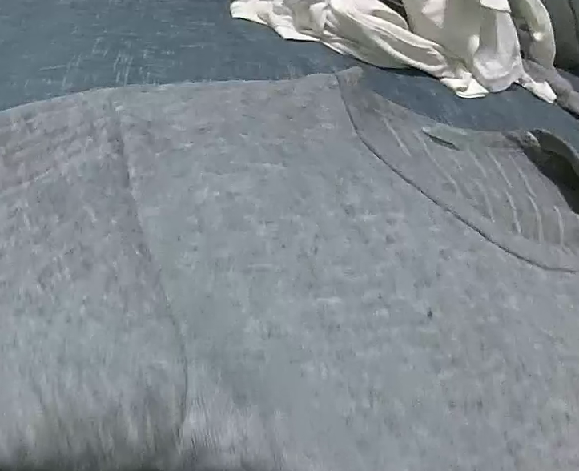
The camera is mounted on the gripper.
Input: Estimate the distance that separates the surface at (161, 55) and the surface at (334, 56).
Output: 0.158 meters.
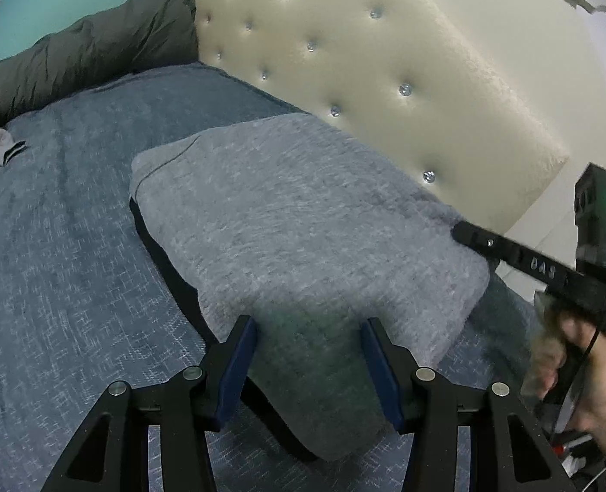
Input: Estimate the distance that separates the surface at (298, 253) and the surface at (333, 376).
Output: 0.070 meters.
